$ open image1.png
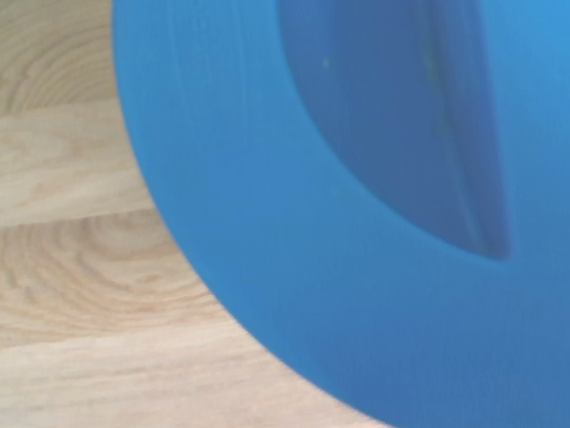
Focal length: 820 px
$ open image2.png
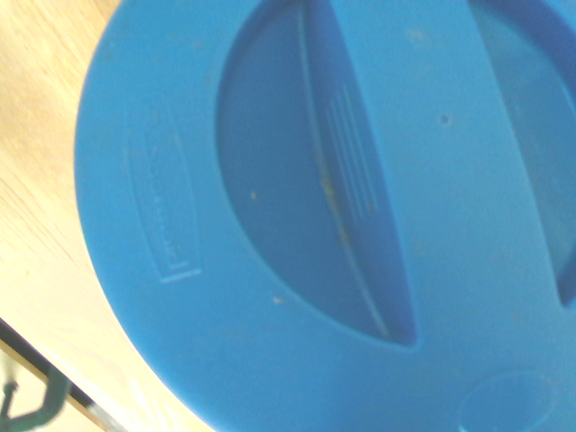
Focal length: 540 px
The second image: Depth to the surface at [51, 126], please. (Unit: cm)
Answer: 37.2
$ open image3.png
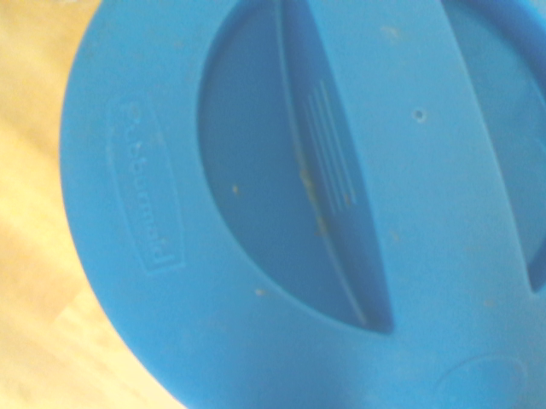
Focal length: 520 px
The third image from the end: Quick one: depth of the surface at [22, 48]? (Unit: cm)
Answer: 36.6
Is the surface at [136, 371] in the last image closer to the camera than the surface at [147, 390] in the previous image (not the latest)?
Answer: yep
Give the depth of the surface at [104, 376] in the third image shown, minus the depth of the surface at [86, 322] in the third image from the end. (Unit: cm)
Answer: 8.7
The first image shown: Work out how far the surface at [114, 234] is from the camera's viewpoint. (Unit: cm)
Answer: 35.8
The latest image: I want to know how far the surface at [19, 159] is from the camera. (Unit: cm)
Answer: 38.9
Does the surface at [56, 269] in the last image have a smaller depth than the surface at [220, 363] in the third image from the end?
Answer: nope
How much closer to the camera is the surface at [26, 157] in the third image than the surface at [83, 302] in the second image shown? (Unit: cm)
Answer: 7.3
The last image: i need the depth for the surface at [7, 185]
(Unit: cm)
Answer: 39.0
